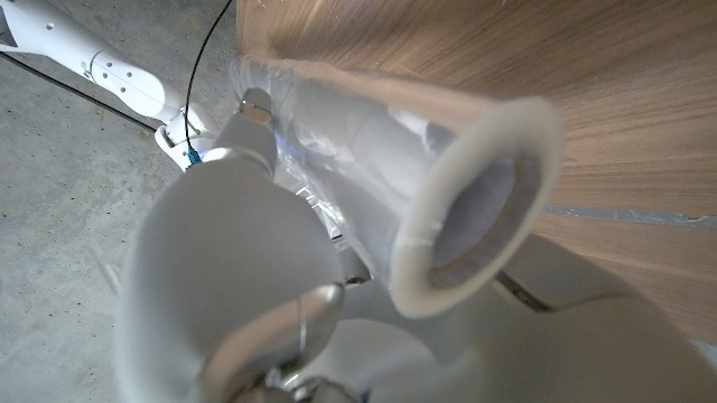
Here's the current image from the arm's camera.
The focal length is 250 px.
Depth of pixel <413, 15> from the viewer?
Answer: It's roughly 0.237 m from the lens.
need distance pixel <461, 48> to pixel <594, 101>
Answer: Best guess: 0.115 m.
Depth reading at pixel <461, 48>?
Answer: It's about 0.235 m away.
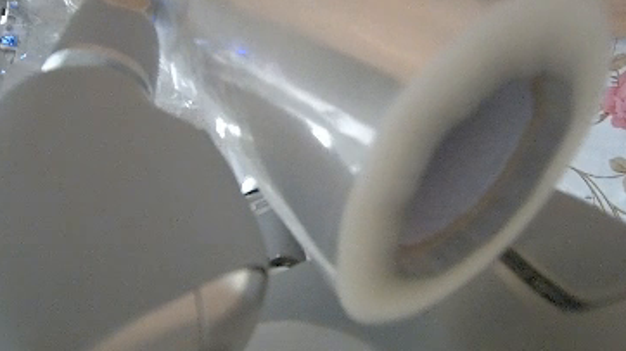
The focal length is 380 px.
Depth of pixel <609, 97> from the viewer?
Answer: It's roughly 0.462 m from the lens.
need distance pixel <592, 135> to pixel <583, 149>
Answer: Best guess: 0.016 m.
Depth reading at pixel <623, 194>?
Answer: It's about 0.442 m away.
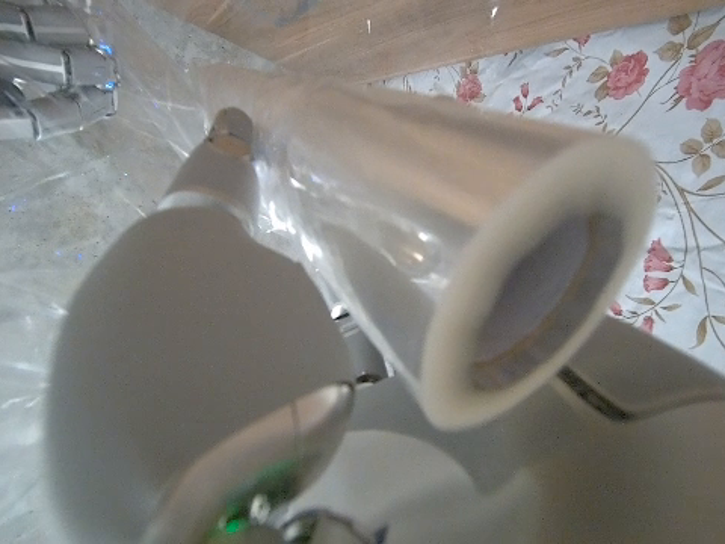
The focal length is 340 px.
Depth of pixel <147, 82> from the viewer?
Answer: It's roughly 0.735 m from the lens.
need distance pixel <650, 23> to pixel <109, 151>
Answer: Best guess: 0.942 m.
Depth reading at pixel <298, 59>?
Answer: It's about 0.798 m away.
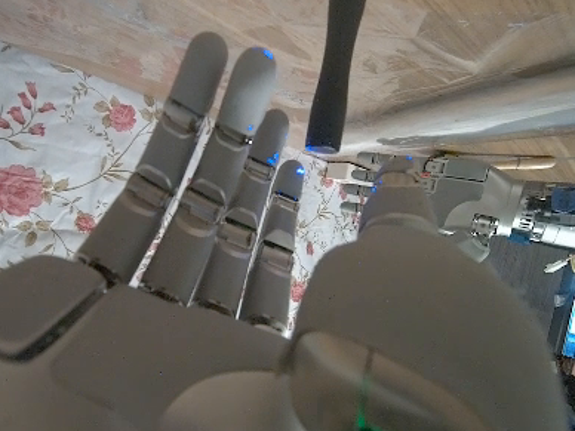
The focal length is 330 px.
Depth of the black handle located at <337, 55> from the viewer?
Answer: It's roughly 0.156 m from the lens.
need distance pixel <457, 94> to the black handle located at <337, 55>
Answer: Best guess: 0.289 m.
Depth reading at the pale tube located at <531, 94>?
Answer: It's about 0.333 m away.
